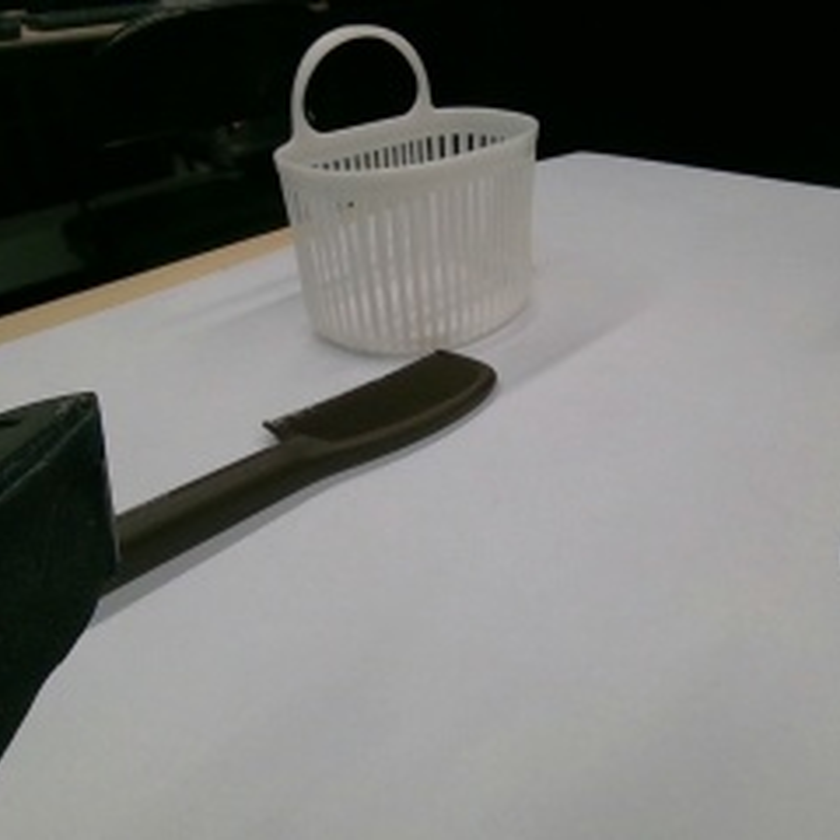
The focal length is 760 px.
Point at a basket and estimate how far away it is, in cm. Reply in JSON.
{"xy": [407, 183], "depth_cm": 32.4}
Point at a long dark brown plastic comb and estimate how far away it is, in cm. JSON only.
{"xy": [383, 414], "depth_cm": 31.9}
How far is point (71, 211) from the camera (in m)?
1.660
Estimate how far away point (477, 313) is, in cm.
37.9
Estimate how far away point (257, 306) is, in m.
0.447
